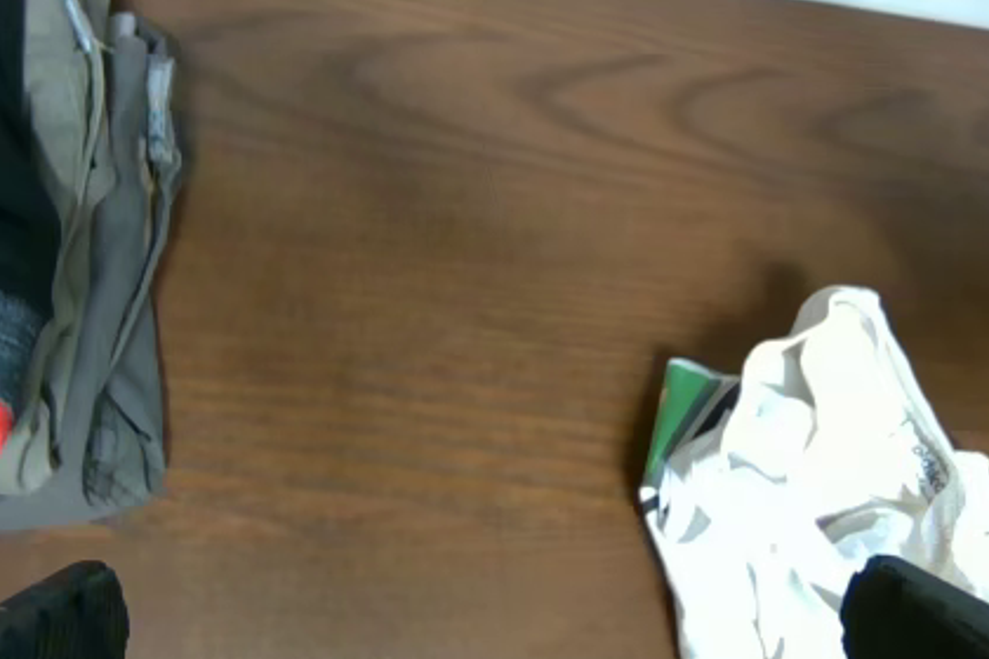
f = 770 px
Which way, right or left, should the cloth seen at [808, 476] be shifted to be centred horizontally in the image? left
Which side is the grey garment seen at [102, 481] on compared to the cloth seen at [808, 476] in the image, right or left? left
